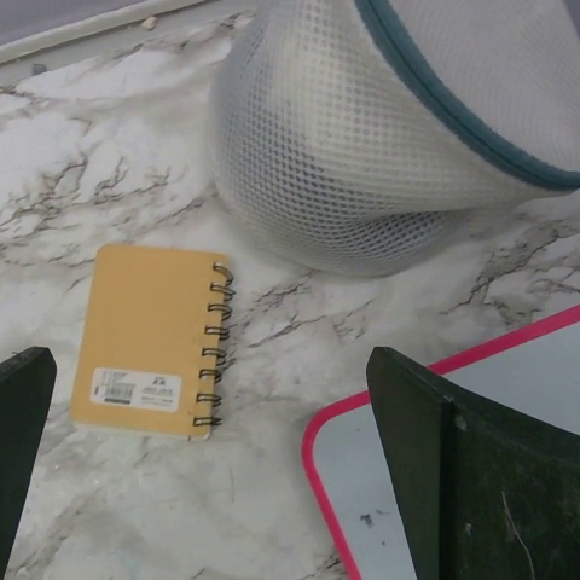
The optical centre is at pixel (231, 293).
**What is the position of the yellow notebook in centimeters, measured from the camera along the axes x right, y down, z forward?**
(-4.6, 3.7, 29.6)

